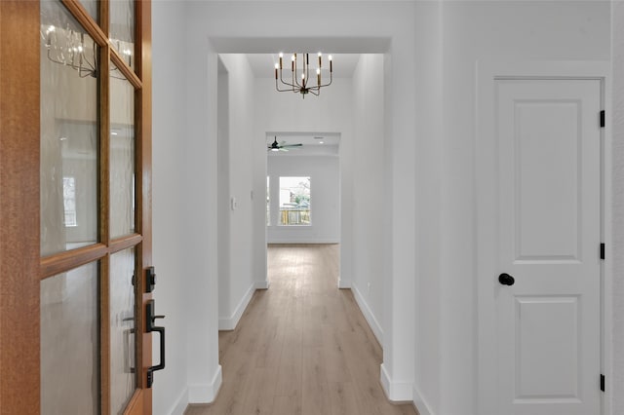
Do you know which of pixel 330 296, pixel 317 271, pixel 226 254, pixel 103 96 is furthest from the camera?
pixel 317 271

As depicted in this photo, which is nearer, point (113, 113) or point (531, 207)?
point (113, 113)

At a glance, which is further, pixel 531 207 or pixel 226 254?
pixel 226 254

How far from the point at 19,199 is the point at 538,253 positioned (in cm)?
235

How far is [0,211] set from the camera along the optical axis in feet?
1.77

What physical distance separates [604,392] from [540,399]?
342 millimetres

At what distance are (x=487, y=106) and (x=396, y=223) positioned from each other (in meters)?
0.91

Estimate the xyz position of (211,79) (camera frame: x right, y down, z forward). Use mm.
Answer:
(-682, -866, 2668)

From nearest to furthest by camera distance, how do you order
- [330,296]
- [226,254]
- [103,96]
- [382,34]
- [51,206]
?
1. [51,206]
2. [103,96]
3. [382,34]
4. [226,254]
5. [330,296]

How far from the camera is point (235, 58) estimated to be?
4363 mm

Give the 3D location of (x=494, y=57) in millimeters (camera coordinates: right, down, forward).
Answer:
(975, -798, 2105)

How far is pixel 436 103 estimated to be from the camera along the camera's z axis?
217 cm

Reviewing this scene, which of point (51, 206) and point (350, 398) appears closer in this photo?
point (51, 206)

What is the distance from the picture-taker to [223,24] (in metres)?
2.58

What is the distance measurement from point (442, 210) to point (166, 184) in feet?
4.94

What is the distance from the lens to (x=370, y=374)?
306 cm

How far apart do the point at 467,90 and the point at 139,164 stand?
1697 mm

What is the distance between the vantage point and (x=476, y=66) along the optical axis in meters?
2.09

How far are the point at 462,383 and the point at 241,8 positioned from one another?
2.61 meters

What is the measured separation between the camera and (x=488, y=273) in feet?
7.00

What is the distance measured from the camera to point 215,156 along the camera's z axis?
8.82ft

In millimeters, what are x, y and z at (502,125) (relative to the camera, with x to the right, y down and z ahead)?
(1034, -447, 2143)

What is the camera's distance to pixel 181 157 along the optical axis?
2477 millimetres
